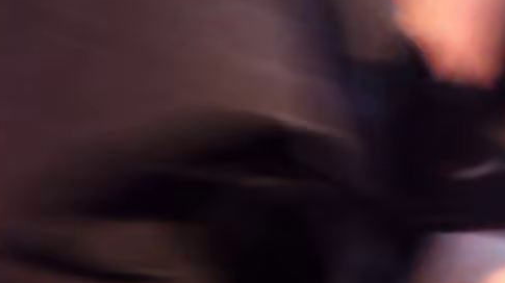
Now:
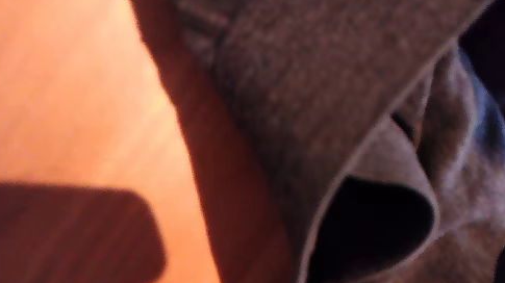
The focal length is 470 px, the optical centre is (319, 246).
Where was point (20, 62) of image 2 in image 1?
out of view
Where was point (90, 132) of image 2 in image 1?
out of view
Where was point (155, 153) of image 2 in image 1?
out of view
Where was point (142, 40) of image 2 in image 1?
out of view
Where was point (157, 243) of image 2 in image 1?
out of view
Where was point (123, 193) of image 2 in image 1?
out of view
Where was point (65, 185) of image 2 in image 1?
out of view
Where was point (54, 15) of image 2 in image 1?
out of view
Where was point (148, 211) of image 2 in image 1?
out of view
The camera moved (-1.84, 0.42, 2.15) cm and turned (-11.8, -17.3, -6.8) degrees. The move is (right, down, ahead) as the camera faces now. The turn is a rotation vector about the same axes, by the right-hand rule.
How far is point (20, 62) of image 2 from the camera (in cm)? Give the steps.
Same point in image 1: out of view, so can't triangulate
Estimated depth ≈ 10.4 cm
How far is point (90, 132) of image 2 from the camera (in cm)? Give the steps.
Same point in image 1: out of view, so can't triangulate
Estimated depth ≈ 11.0 cm
